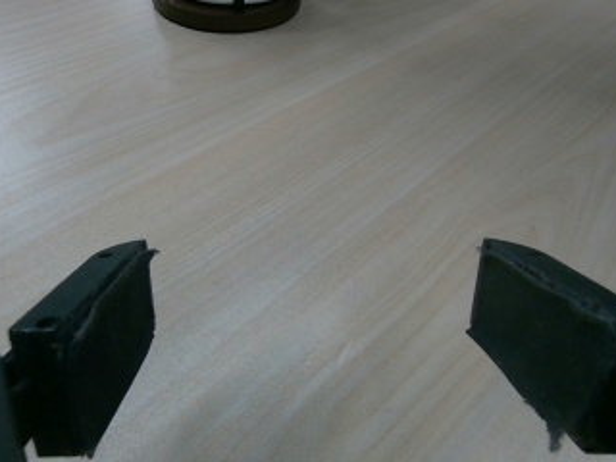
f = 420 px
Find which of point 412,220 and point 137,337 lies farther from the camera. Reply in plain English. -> Farther: point 412,220
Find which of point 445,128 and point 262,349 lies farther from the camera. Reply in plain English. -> Farther: point 445,128
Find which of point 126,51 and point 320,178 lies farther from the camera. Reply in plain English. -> Farther: point 126,51
